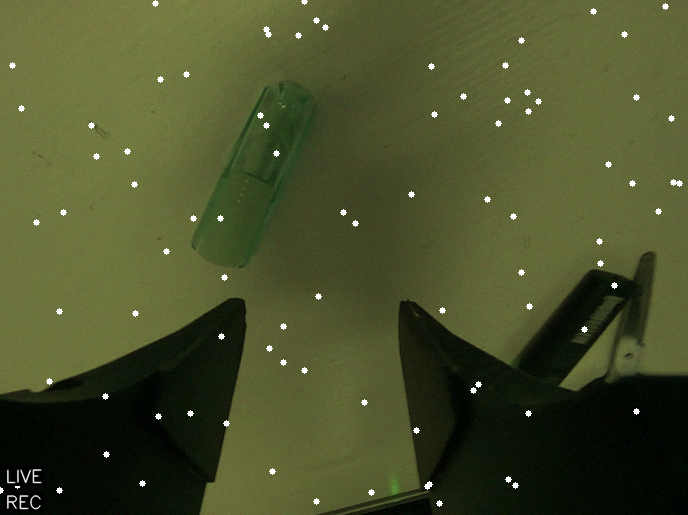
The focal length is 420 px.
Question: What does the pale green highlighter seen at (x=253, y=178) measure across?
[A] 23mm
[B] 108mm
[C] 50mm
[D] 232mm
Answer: A

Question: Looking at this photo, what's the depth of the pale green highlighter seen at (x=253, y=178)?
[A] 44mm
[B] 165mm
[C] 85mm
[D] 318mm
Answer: B

